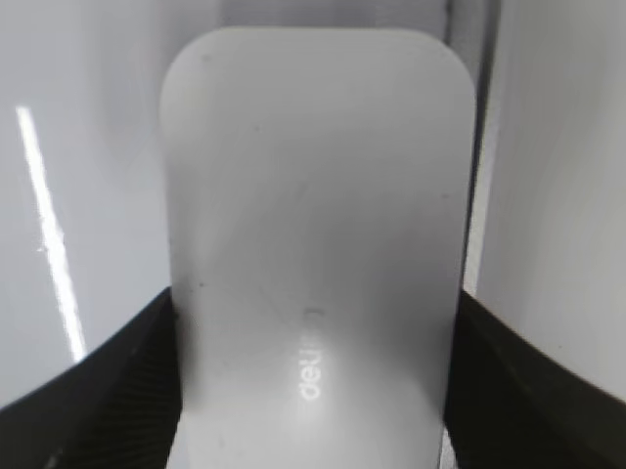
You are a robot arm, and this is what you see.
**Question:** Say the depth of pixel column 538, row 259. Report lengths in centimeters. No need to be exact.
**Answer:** The camera is 17 cm from pixel column 538, row 259.

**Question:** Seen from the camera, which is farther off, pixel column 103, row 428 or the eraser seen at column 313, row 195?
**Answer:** The eraser seen at column 313, row 195 is the farther one.

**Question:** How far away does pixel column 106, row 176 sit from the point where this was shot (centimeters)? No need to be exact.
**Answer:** 16 cm, roughly.

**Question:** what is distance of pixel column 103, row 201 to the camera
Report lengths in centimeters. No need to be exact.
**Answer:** Looks like 16 cm.

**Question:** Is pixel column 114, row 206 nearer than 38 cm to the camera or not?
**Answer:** Yep.

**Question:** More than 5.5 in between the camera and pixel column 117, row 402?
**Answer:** Nope.

